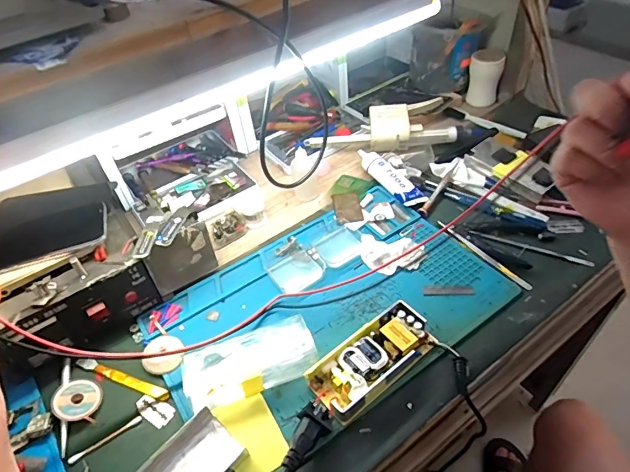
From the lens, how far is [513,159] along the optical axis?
0.621 metres

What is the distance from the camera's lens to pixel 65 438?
16.45 inches

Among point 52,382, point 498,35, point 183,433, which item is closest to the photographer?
point 183,433

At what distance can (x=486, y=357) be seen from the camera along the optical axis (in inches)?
17.64

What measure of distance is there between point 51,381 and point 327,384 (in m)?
0.302

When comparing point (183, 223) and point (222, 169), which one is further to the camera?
point (222, 169)

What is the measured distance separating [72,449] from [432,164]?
1.841 ft

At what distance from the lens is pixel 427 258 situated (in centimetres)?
53.8

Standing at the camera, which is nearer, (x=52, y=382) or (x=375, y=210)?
(x=52, y=382)

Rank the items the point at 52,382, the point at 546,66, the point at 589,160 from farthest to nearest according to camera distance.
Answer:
the point at 546,66 → the point at 52,382 → the point at 589,160

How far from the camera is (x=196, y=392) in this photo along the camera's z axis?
1.405 feet

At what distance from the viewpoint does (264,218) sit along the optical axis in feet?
2.044

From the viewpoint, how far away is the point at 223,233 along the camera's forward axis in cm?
59.6

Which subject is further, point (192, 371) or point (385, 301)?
point (385, 301)

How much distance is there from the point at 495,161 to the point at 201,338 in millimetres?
471

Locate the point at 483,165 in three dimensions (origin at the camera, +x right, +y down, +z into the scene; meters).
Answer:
(0.244, -0.102, 0.637)

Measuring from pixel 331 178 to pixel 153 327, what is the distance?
0.343 metres

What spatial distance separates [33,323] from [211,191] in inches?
12.47

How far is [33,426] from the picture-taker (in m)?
0.424

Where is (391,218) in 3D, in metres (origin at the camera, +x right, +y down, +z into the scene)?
(0.103, -0.024, 0.594)

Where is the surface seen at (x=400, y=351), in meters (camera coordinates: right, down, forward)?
(0.085, 0.116, 0.436)

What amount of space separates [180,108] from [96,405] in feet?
1.389

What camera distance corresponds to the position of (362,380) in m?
0.416
